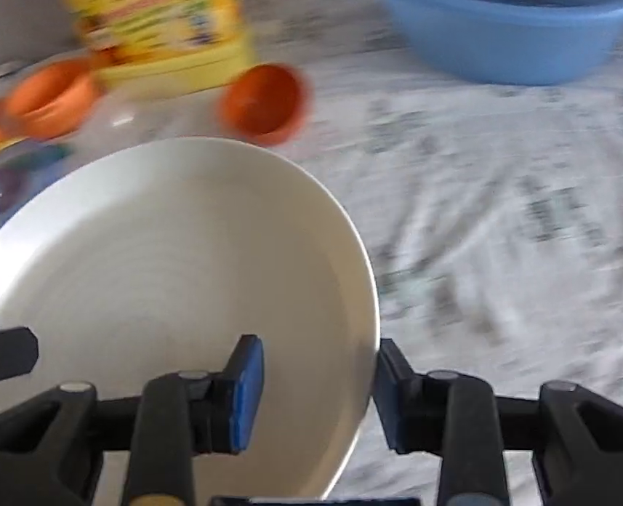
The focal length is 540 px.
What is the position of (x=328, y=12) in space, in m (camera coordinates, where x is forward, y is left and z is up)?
(0.476, -0.016, 0.227)

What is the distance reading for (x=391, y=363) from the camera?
0.12 meters

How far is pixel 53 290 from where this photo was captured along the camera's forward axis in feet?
0.63

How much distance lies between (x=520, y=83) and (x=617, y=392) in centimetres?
24.1

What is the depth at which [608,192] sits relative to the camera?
11.97 inches

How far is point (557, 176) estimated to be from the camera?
0.32 metres

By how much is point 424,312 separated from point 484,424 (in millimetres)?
209

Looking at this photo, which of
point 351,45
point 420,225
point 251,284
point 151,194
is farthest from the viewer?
point 351,45

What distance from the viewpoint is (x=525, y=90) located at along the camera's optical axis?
1.220 ft

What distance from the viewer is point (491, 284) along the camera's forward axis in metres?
0.28

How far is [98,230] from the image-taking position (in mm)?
199

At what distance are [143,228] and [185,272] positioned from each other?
2.6cm

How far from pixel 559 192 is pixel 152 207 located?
246 millimetres

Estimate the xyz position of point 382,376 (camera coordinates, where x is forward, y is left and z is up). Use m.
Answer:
(0.117, -0.016, -0.028)

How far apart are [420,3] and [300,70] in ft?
0.50

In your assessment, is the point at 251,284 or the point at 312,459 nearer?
the point at 312,459

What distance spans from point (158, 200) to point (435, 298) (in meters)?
0.16

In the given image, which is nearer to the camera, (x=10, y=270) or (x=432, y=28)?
(x=10, y=270)

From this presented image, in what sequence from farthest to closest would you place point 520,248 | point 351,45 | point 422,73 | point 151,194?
point 351,45 > point 422,73 > point 520,248 > point 151,194

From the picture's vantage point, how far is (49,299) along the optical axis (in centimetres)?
19.1

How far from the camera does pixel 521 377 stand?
0.25 m

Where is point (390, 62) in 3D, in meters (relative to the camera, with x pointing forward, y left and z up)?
(0.426, -0.066, 0.158)

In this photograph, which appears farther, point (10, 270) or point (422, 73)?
point (422, 73)
